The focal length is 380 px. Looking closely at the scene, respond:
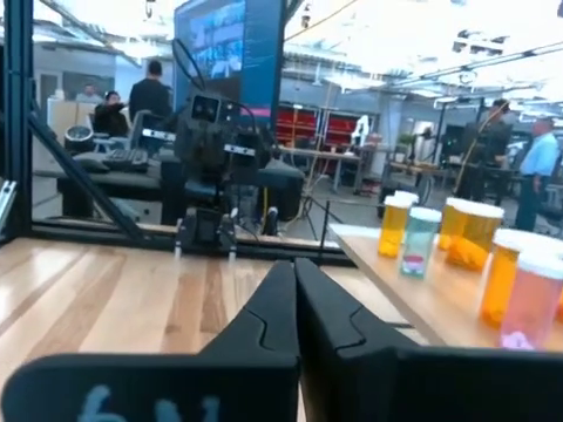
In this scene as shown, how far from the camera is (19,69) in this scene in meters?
0.63

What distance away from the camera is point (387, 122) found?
503.2cm

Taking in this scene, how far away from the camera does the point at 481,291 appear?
0.35m

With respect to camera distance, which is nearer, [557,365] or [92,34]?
[557,365]

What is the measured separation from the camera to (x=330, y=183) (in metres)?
5.02

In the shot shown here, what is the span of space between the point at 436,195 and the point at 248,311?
519.9 centimetres

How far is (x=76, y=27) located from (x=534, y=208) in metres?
5.72

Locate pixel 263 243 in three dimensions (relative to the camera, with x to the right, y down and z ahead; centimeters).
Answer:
(-4.1, 7.0, 83.3)

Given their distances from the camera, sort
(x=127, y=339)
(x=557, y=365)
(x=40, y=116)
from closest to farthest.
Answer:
1. (x=557, y=365)
2. (x=127, y=339)
3. (x=40, y=116)

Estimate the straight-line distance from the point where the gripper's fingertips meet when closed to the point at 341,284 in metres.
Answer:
0.63

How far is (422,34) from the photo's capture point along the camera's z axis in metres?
4.91

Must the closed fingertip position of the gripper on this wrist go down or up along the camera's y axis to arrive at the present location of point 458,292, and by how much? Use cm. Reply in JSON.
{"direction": "down", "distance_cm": 5.2}

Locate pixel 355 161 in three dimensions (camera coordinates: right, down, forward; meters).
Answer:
(0.948, -0.641, 4.997)

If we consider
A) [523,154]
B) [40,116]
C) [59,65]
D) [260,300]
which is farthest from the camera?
[523,154]

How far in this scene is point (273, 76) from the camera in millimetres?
1024

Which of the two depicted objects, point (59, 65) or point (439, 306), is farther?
point (59, 65)

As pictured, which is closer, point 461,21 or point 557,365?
point 557,365

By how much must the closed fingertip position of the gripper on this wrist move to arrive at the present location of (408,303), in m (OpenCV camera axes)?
(0.096, 0.053, 0.194)

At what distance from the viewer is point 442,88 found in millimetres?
5046

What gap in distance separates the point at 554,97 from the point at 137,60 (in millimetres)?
5045

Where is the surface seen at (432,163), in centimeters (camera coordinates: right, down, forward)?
(186.2, -58.9, 487.8)

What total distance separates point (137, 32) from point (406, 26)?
10.786ft

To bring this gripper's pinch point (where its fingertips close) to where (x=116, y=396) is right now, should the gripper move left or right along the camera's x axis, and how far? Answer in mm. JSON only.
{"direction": "left", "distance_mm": 18}

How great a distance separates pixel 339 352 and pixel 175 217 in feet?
3.75

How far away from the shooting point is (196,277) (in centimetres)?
64.7

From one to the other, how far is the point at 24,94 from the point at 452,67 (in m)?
5.35

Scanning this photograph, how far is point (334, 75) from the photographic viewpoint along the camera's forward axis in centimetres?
488.3
